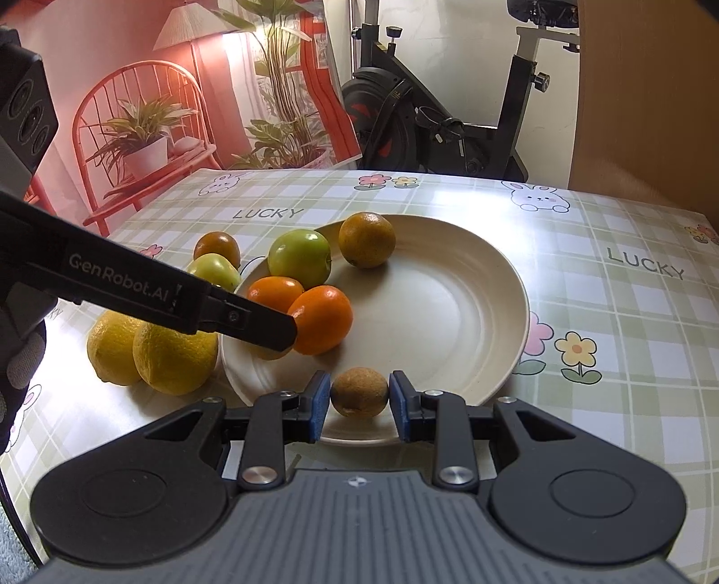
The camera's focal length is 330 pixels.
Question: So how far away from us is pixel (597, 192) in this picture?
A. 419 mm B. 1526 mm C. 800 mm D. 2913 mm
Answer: A.

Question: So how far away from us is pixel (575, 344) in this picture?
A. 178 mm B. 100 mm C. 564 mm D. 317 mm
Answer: A.

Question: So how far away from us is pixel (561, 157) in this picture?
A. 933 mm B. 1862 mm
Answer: A.

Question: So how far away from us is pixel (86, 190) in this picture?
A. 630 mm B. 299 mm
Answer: A.

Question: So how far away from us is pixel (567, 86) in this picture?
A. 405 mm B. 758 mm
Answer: B.

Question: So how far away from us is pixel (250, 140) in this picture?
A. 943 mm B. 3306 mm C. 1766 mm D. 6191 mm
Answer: A.

